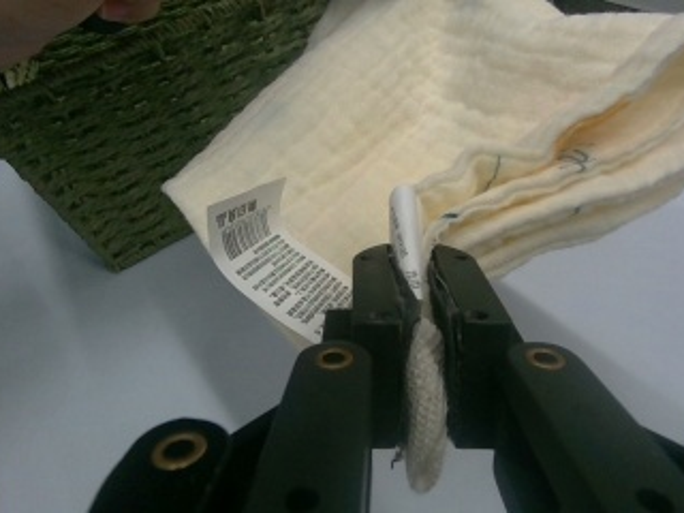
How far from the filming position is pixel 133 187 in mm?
266

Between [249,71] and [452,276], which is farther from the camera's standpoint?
[249,71]

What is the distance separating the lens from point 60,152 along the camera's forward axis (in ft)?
0.774

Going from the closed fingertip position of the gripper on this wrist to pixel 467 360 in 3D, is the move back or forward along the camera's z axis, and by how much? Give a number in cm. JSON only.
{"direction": "back", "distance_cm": 3.6}

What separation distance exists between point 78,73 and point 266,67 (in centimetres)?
9.6

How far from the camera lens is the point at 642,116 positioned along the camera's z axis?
120 mm

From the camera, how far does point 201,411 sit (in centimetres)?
23.0

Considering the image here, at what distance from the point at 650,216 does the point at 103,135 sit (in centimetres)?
29.8

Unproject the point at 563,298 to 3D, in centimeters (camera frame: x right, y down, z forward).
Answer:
(11.3, 2.1, 23.1)

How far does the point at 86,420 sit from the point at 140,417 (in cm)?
2.8

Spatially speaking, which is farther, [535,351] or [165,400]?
[165,400]

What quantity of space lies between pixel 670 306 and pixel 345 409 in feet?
0.735

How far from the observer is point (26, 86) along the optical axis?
21.0 cm

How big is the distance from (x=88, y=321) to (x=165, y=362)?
6.2 centimetres

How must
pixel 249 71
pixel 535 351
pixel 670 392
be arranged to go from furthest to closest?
1. pixel 249 71
2. pixel 670 392
3. pixel 535 351

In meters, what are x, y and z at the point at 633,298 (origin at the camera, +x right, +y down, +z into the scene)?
(0.146, 0.021, 0.223)

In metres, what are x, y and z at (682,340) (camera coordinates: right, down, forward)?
(0.159, 0.039, 0.206)

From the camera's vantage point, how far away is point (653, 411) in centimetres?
19.0

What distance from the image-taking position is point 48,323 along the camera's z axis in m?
0.279

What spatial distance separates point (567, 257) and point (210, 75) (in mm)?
217

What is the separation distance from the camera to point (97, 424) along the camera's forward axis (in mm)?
235

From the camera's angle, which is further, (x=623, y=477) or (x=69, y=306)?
(x=69, y=306)

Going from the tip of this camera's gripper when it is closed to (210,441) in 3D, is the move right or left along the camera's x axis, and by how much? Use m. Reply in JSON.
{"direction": "left", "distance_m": 0.032}

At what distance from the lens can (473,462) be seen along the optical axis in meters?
0.192

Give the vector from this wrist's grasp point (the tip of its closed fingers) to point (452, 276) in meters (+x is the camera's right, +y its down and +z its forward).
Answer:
(0.006, -0.002, -0.022)

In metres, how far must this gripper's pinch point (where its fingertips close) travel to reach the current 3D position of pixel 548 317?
0.147

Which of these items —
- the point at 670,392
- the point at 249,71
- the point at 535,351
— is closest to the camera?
the point at 535,351
